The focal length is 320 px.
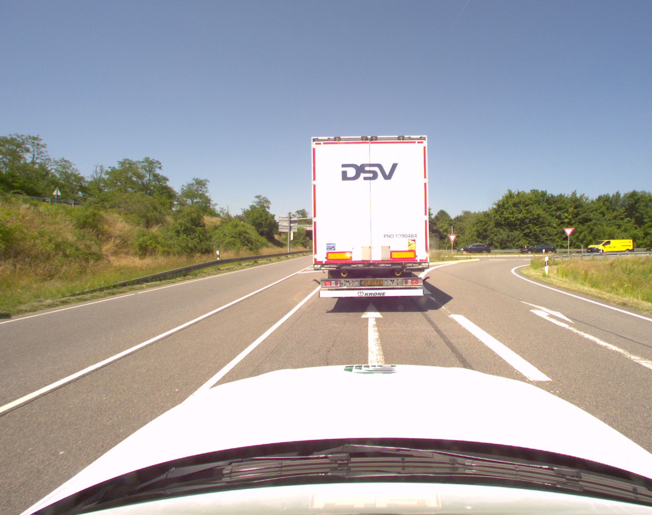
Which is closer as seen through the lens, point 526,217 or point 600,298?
point 600,298

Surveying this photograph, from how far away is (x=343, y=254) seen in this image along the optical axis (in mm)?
7084

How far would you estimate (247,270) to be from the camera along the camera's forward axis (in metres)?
22.1

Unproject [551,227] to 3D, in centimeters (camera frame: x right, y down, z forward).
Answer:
(3571, -461, 4609)

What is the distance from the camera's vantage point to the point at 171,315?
7.78 meters

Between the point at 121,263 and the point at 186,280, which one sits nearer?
the point at 186,280

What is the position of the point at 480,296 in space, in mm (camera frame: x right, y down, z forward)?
(4496, 1135, 8818)

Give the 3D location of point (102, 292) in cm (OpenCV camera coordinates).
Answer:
(-728, 110, 1169)

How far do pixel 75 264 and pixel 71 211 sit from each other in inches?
324

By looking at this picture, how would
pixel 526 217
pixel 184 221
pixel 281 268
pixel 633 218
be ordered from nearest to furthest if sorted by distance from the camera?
pixel 281 268, pixel 184 221, pixel 526 217, pixel 633 218

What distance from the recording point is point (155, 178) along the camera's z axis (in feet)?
222

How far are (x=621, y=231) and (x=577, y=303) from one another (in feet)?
177

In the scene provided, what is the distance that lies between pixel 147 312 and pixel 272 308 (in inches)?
120

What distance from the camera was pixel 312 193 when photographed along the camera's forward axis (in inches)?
280

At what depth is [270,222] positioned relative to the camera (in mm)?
73307

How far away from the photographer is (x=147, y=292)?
486 inches

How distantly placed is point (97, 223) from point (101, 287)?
1457 centimetres

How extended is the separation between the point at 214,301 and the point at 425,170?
689 centimetres

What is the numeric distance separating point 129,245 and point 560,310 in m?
26.2

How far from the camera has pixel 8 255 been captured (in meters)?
16.1

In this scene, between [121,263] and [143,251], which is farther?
[143,251]

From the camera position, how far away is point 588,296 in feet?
29.4

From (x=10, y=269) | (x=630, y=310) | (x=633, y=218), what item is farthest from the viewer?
(x=633, y=218)
